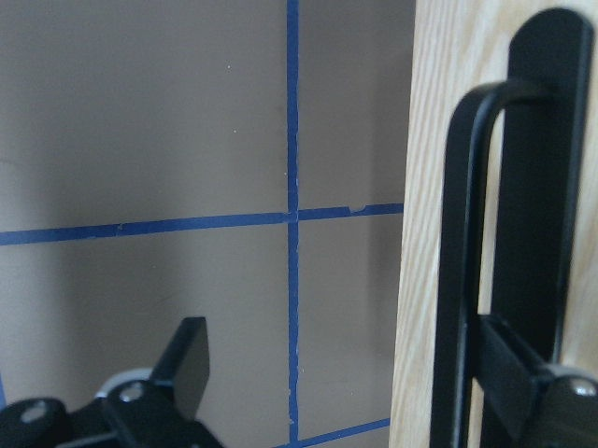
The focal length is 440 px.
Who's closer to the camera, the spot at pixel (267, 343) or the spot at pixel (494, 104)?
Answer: The spot at pixel (494, 104)
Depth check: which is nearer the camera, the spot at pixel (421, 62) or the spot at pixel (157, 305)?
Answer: The spot at pixel (421, 62)
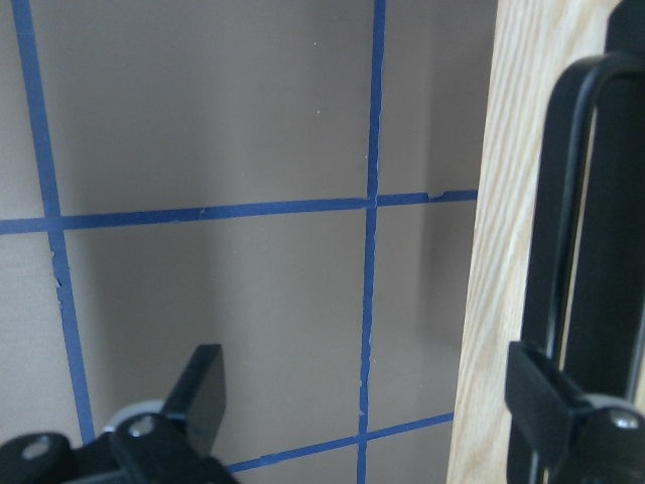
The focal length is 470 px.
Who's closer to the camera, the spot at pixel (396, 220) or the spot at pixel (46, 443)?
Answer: The spot at pixel (46, 443)
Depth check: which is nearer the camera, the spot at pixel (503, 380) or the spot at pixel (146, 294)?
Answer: The spot at pixel (503, 380)
